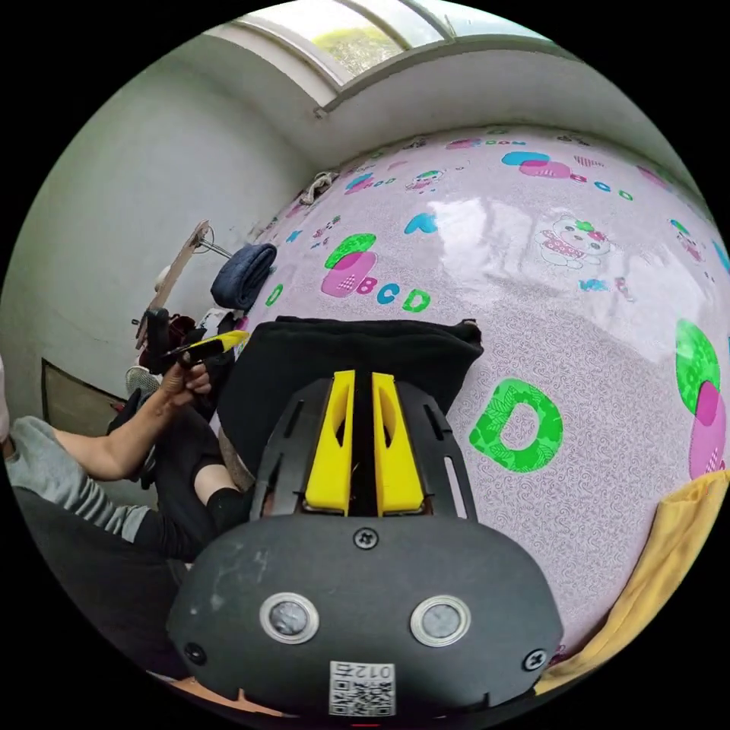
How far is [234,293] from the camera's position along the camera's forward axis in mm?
1444

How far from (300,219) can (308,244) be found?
3.071 ft

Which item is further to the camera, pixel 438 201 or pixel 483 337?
pixel 438 201

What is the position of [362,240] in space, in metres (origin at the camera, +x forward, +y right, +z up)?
(1.028, -0.027, 0.710)

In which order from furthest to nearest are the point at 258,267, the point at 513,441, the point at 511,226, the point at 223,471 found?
the point at 258,267, the point at 223,471, the point at 511,226, the point at 513,441

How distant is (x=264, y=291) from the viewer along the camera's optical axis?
1.55 meters

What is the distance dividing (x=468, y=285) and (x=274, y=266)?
67.95 inches

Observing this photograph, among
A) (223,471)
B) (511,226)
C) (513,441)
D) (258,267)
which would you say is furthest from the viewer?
(258,267)

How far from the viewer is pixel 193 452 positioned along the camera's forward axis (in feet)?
2.62

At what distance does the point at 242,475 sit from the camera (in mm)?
776

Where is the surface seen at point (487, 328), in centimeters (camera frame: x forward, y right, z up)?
(52.2, 32.6, 12.1)

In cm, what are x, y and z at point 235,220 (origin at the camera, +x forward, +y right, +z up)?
(253.0, -211.3, 242.6)

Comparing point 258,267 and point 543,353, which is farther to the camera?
point 258,267

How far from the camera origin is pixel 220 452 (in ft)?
3.04

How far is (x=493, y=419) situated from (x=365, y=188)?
1.93 metres

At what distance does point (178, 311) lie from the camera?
2.50 m

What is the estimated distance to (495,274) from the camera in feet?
1.82

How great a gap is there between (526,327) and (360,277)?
69.6 centimetres

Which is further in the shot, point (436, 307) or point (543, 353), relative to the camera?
point (436, 307)

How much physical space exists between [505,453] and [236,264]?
210.1 centimetres

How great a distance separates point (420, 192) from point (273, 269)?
1352 millimetres

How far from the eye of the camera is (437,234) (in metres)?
0.75

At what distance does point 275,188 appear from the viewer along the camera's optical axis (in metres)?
2.62
